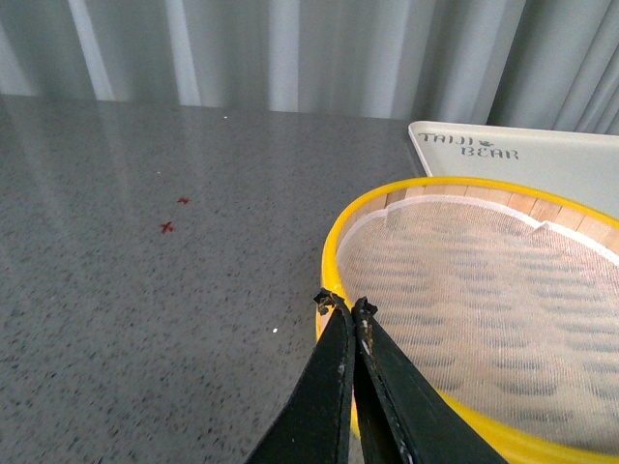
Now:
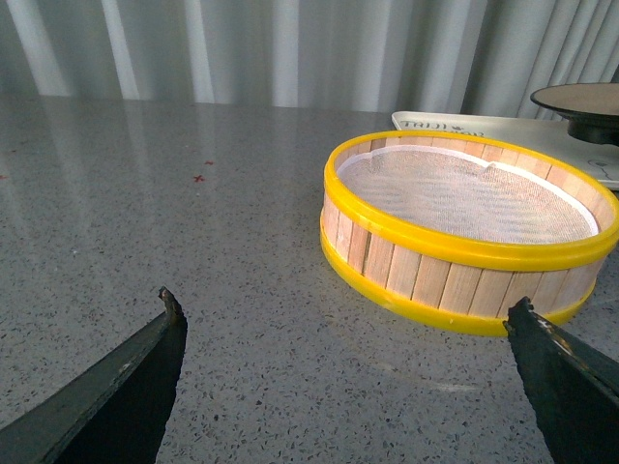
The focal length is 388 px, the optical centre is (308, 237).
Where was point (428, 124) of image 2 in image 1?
[452, 137]
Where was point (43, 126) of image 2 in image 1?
out of view
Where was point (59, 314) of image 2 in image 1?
out of view
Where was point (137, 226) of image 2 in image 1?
[74, 315]
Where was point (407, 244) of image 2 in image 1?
hidden
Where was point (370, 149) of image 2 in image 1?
[386, 204]
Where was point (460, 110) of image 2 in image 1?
[486, 118]
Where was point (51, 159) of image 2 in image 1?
out of view
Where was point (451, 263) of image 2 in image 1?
out of view
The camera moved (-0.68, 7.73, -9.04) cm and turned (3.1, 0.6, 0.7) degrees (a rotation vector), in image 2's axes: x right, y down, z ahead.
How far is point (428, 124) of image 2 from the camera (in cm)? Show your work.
Same point in image 1: (452, 137)
Lens distortion: small
Corrected for the turn = (452, 137) rotated by (-3.1, -0.6, -0.7) degrees = (445, 158)
Shift in y = 158 - 124 = 34 px
Pixels from centre = 158 - 237 = -79 px
Depth = (focal length * move down - pixels from centre * move ahead) / shift = (388 * 7.73 - (-79) * (-9.04)) / 34 = (2999.24 - 714.16) / 34 = 2285.08 / 34 = 67.2 cm
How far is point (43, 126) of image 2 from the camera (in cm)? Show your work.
Same point in image 1: out of view, so can't triangulate
Depth ~ 58.5 cm
